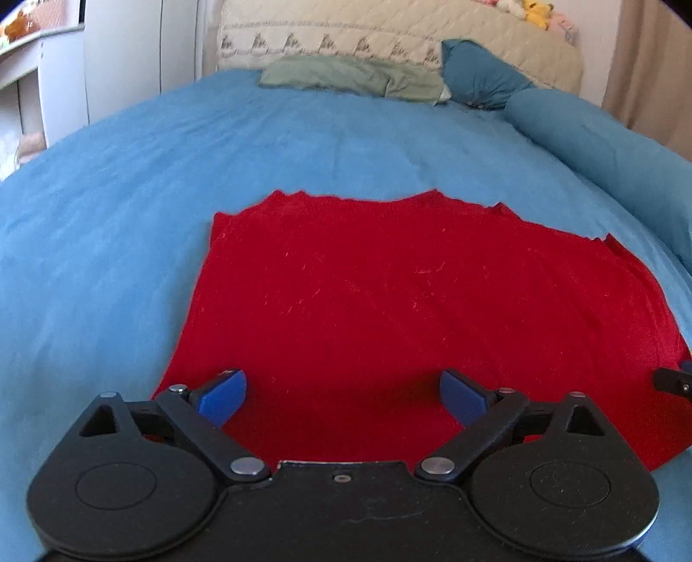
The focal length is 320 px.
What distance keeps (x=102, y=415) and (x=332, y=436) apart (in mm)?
93

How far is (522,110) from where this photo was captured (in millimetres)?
790

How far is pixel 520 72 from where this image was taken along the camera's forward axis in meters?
1.07

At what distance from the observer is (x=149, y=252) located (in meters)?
0.21

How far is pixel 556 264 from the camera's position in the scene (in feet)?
0.79

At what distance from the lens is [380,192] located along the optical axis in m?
0.32

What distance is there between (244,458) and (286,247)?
166 millimetres

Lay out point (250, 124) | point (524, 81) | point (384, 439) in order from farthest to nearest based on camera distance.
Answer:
point (524, 81), point (250, 124), point (384, 439)

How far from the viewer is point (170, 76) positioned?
41.18 inches

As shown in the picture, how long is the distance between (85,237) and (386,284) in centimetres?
25.3

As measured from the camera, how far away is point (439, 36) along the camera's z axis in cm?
103.7

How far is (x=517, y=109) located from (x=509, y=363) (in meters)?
1.07

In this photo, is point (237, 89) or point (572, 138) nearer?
point (572, 138)

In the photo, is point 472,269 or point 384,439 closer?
point 384,439

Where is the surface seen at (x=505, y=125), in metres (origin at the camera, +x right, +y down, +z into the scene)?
(0.551, -0.586, 0.854)

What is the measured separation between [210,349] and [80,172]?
376 millimetres

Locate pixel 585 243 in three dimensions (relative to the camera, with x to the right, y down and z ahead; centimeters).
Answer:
(29.2, -6.8, 29.7)

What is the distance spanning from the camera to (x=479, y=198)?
0.35 meters

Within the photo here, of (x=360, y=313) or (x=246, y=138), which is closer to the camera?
(x=360, y=313)

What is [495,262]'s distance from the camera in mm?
226

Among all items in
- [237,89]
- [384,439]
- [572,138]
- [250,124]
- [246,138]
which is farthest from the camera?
[237,89]

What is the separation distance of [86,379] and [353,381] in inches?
5.64

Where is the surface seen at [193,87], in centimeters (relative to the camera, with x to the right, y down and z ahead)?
(-47.7, -68.8, 78.9)
